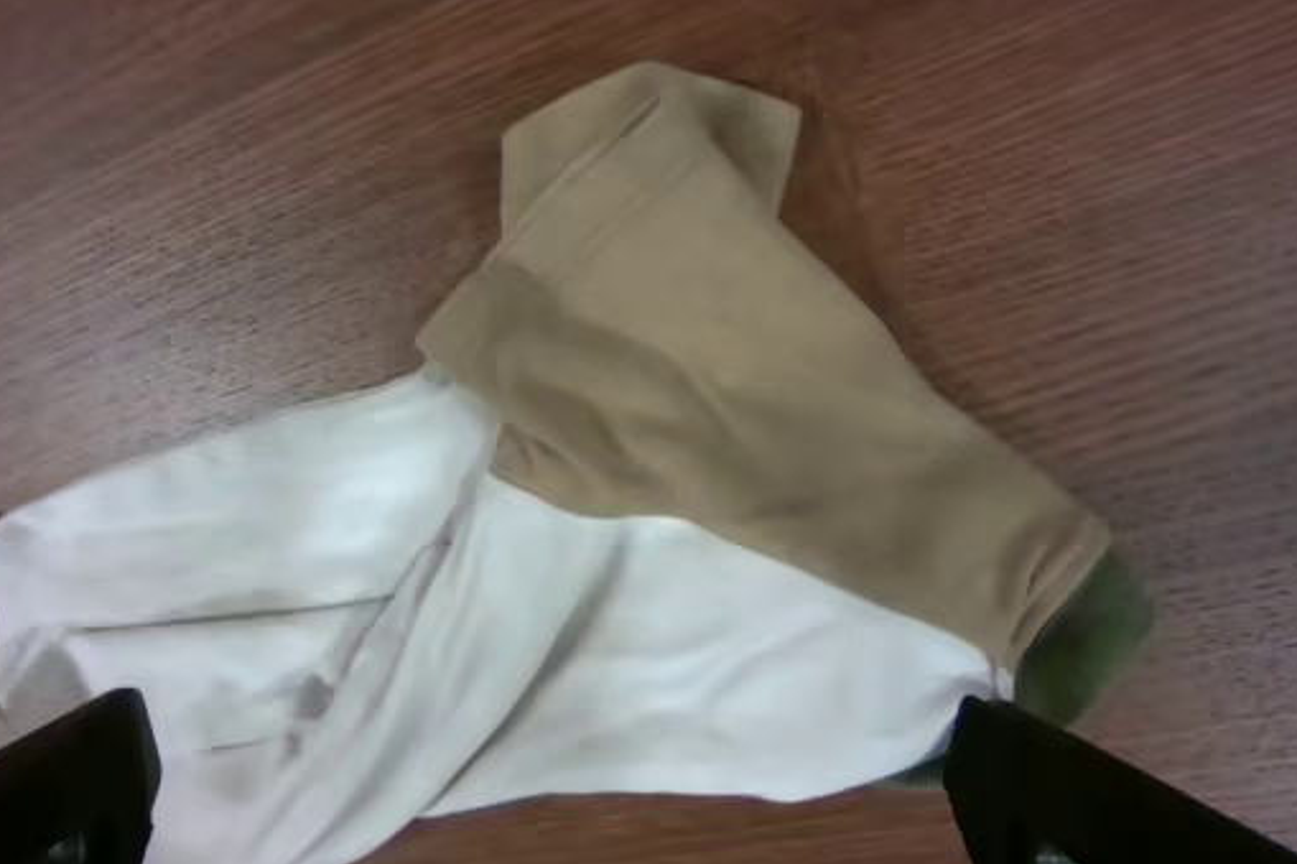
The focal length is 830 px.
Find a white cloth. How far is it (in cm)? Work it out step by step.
Position in the image: (411, 648)
Opposite edges: (317, 404), (392, 831)
Span in the image = √((392 − 317)² + (831 − 404)²) = 434 px
Actual span ≈ 11.2 cm
Distance from the camera = focal length × actual span / span in the image = 830 × 11.2 / 434 = 21.4 cm
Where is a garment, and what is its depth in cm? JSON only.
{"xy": [444, 597], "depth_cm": 20.4}
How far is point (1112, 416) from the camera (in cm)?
17.3
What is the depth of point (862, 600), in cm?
18.6
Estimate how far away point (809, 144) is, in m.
0.179
